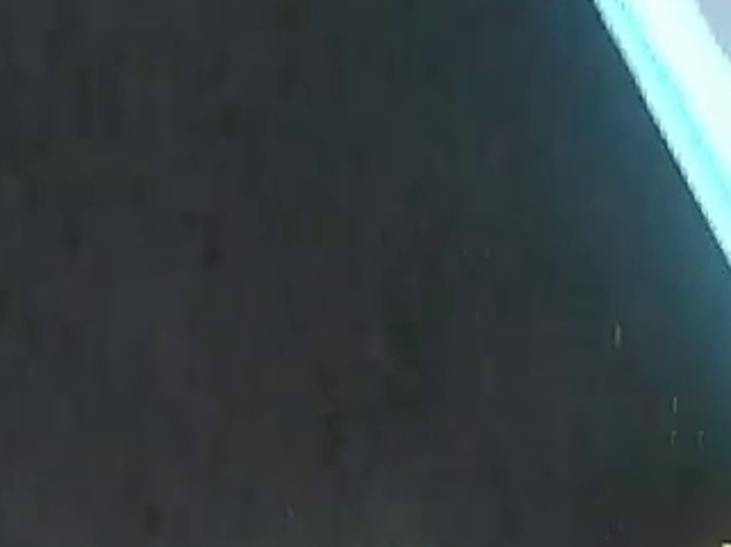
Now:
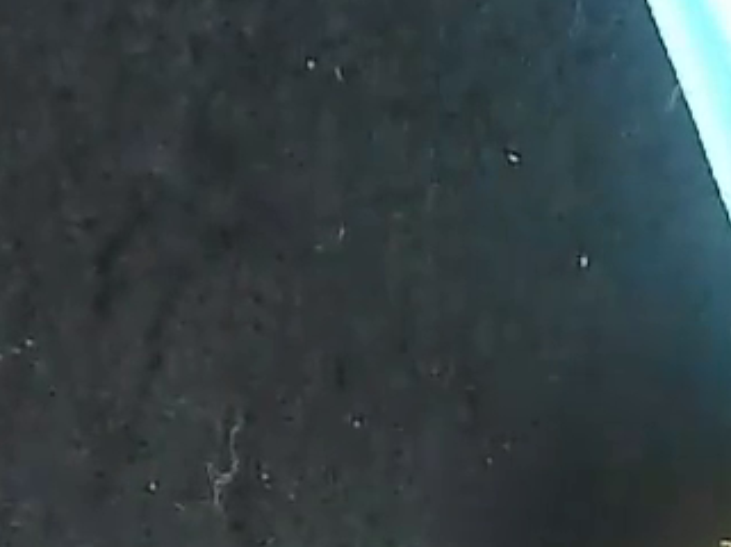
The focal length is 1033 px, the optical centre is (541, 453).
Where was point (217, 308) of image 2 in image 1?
[416, 461]
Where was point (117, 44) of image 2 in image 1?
[343, 280]
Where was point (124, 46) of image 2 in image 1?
[348, 281]
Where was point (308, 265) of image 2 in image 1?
[481, 426]
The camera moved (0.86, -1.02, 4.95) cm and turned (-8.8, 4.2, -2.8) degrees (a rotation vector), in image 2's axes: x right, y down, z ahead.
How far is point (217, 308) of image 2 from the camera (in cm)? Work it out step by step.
In image 1: (416, 461)
Lens distortion: small
With the camera's turn undone = (416, 461) rotated by (8.8, -4.2, 2.8) degrees = (340, 292)
Parallax in x = 340 - 217 = 123 px
Pixels from centre = 340 - 541 = -201 px
Depth = (focal length * move right - pixels from centre * move ahead) / parallax = (1033 * 0.86 - (-201) * 4.95) / 123 = (888.38 - (-994.95)) / 123 = 1883.33 / 123 = 15.3 cm
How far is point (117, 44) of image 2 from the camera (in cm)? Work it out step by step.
In image 1: (343, 280)
Lens distortion: small
With the camera's turn undone = (343, 280) rotated by (8.8, -4.2, 2.8) degrees = (267, 95)
Parallax in x = 267 - 117 = 150 px
Pixels from centre = 267 - 541 = -274 px
Depth = (focal length * move right - pixels from centre * move ahead) / parallax = (1033 * 0.86 - (-274) * 4.95) / 150 = (888.38 - (-1356.3)) / 150 = 2244.68 / 150 = 15.0 cm
